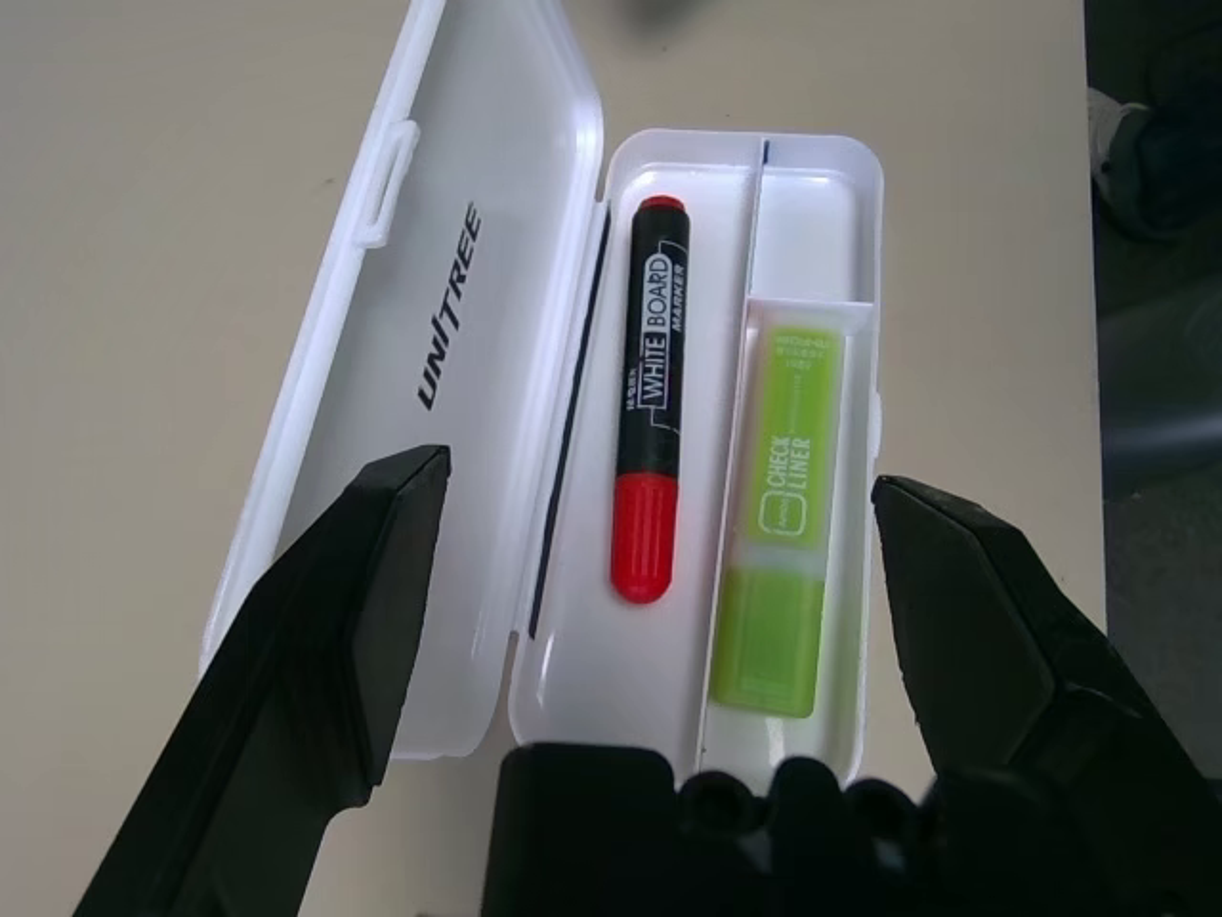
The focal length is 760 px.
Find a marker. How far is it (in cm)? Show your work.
Location: (646, 459)
Edge pixels: (622, 398), (680, 400)
Size in the image = √((680 − 622)² + (400 − 398)²) = 58 px
Real size ≈ 1.6 cm
Depth = focal length × real size ÷ size in the image = 760 × 1.6 ÷ 58 = 21.0 cm
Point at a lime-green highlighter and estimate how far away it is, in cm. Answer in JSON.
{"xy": [770, 606], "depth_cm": 18.9}
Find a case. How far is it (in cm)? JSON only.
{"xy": [464, 323], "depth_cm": 18.6}
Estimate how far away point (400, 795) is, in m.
0.20
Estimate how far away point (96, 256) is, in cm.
28.0
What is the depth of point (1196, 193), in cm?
92.7
